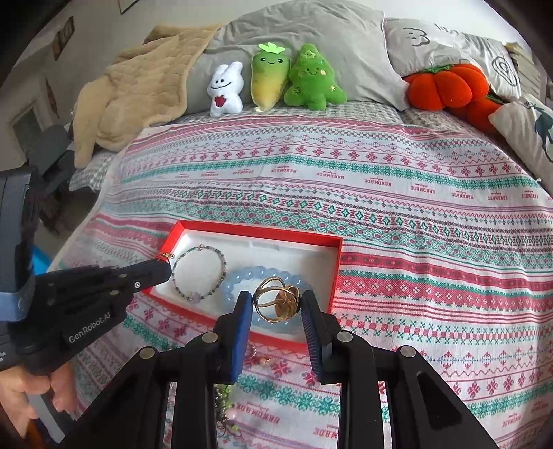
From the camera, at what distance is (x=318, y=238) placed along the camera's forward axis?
180 millimetres

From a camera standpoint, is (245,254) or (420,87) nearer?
(245,254)

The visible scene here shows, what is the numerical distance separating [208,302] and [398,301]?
17.9cm

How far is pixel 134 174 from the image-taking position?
45.5 cm

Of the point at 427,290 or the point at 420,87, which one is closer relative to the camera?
the point at 427,290

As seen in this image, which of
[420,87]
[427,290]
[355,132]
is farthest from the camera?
[420,87]

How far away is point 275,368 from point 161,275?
0.13 metres

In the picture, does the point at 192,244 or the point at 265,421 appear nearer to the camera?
the point at 265,421

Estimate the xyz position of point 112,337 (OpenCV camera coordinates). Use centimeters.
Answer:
(-21.5, 12.3, 19.4)

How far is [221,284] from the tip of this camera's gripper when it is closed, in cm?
8.0

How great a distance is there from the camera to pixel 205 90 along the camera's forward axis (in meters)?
0.56

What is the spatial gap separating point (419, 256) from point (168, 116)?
0.79 meters

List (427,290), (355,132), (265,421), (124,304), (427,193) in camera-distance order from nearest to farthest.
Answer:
(124,304) → (265,421) → (427,290) → (427,193) → (355,132)

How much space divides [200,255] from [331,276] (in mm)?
133

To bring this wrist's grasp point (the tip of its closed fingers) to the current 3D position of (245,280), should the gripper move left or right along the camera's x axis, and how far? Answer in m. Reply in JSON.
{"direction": "left", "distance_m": 0.030}

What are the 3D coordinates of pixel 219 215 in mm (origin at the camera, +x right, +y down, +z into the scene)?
(-80, -38, 283)

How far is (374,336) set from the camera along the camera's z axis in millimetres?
164

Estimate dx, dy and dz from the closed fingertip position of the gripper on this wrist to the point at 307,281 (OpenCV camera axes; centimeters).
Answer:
(2.4, -0.5, 4.5)

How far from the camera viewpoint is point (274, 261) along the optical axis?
0.19 metres

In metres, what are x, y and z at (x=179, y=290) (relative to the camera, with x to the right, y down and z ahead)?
(-0.096, 0.047, 0.190)

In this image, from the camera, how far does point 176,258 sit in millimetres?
213

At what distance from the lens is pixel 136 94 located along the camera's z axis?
1.950 ft

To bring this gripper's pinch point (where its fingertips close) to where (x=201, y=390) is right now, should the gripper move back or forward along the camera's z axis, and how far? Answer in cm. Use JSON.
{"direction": "back", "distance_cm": 8.0}

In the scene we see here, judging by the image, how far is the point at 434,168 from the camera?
25.5cm

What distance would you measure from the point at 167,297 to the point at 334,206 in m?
0.22

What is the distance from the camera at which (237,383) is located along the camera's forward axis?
161 mm

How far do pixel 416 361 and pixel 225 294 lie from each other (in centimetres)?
15.7
